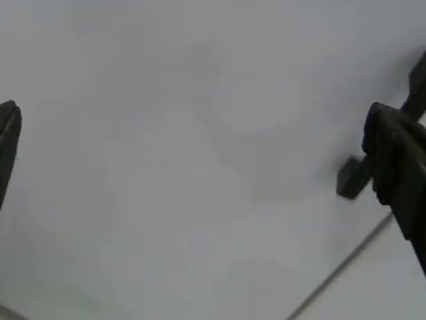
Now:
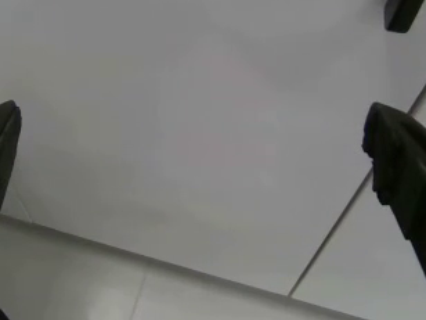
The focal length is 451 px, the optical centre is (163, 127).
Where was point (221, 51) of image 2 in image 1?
[193, 173]
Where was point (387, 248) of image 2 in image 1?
out of view
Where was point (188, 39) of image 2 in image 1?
[166, 156]
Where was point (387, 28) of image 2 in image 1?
[339, 192]
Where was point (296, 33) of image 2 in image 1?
[261, 176]
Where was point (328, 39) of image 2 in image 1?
[287, 187]
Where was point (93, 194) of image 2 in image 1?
[31, 269]
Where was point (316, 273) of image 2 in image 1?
out of view
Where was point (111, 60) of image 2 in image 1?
[89, 154]
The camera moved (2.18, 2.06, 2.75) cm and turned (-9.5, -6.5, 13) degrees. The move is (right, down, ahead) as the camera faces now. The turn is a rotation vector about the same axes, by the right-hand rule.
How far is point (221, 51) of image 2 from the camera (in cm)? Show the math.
Match in image 1: (193, 173)
Lens distortion: small
Corrected for the turn = (193, 173) rotated by (9.5, 6.5, -13) degrees = (246, 85)
Shift in y = 85 - 51 = 34 px
Pixels from centre = 85 - 127 = -42 px
Depth = (focal length * move down - pixels from centre * move ahead) / shift = (451 * 2.06 - (-42) * 2.75) / 34 = (929.06 - (-115.5)) / 34 = 1044.56 / 34 = 30.7 cm
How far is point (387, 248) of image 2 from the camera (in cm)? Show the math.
Match in image 1: out of view, so can't triangulate
Depth ~ 44.7 cm
